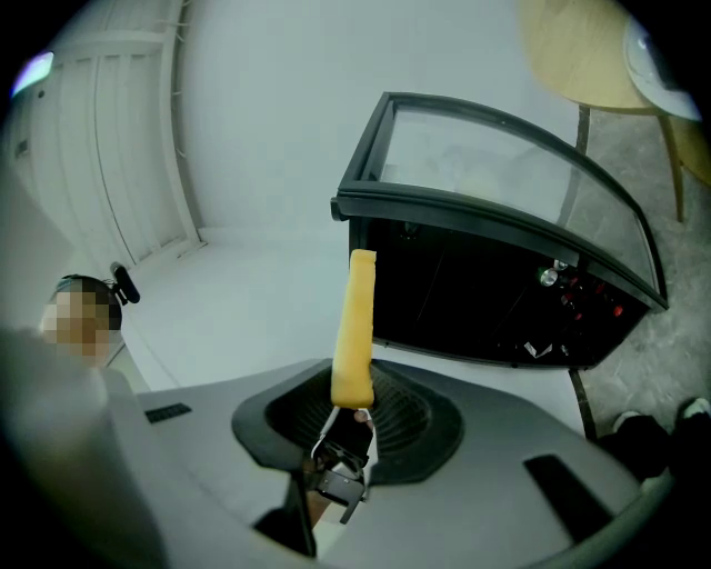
**Question:** For this image, determine the depth of the surface at (291,149). Measure in mm.
**Answer:** 674mm

**Question:** For this image, determine the depth of the surface at (467,367). Measure in mm.
**Answer:** 388mm

**Question:** For this image, determine the depth of the surface at (284,302). Measure in mm.
**Answer:** 738mm

**Question:** For this image, determine the depth of the bread located at (358,327). Measure in mm.
**Answer:** 112mm

